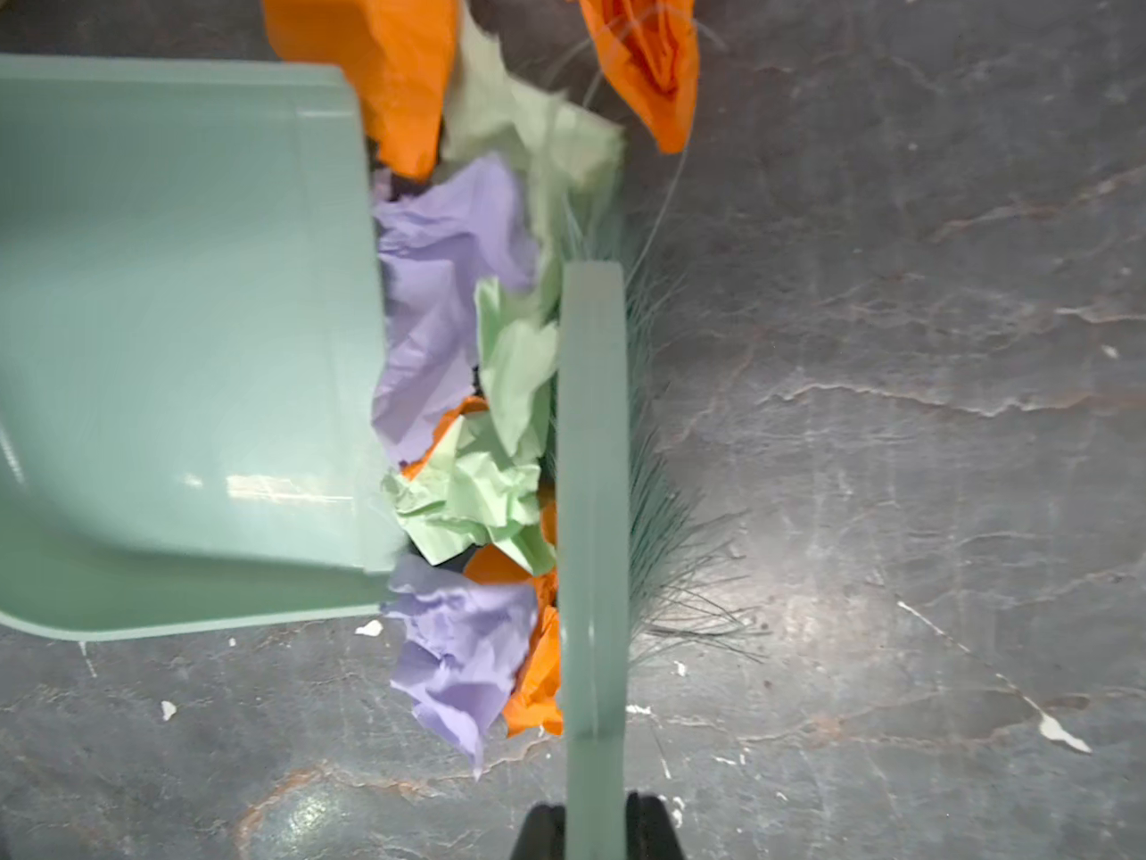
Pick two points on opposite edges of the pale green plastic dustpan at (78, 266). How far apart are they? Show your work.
Real size ≈ 14.4 cm
Edge pixels: (78, 59), (78, 639)
Size in the image = 639 - 59 = 580 px
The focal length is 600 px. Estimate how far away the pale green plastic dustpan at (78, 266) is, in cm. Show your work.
Distance from the camera = focal length × real size / size in the image = 600 × 14.4 / 580 = 14.9 cm
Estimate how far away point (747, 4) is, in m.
0.137
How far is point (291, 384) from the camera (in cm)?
17.7
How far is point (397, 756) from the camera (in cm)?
23.6
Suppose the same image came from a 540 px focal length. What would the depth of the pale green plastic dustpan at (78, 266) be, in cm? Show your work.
Distance from the camera = focal length × real size / size in the image = 540 × 14.4 / 580 = 13.4 cm
